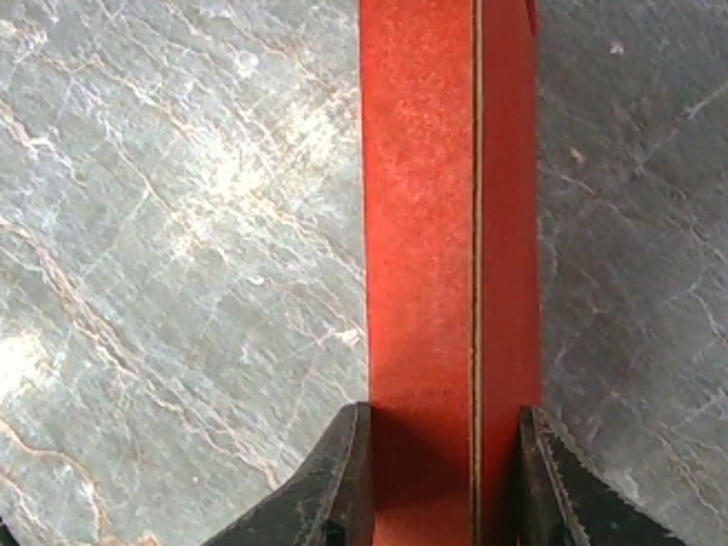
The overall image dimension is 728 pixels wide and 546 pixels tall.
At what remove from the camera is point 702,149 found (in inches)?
7.71

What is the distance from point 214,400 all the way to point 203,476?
22 millimetres

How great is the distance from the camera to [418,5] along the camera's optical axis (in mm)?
132

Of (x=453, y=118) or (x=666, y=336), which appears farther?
(x=666, y=336)

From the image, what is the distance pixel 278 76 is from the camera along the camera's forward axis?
0.23 meters

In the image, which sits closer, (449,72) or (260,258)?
(449,72)

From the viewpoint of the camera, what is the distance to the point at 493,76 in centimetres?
12.6

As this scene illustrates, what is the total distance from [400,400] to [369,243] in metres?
0.03

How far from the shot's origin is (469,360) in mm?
134

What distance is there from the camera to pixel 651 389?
0.20 m

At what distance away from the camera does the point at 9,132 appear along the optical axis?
0.25 m

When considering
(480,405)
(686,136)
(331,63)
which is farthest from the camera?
(331,63)

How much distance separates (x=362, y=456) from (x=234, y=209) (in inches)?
4.88

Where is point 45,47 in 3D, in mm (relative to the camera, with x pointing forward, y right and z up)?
(246, -85, 60)

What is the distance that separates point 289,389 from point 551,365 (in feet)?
0.23

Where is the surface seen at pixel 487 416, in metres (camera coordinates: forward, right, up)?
(0.127, 0.018, -0.021)

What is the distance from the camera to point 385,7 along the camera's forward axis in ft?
0.44

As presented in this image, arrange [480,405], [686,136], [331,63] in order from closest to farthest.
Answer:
[480,405]
[686,136]
[331,63]

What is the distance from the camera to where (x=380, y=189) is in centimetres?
13.7

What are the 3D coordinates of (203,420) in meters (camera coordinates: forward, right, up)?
(0.242, -0.044, -0.041)

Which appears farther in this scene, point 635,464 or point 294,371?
point 294,371

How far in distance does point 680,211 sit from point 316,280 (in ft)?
0.30

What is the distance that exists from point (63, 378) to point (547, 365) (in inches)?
5.39
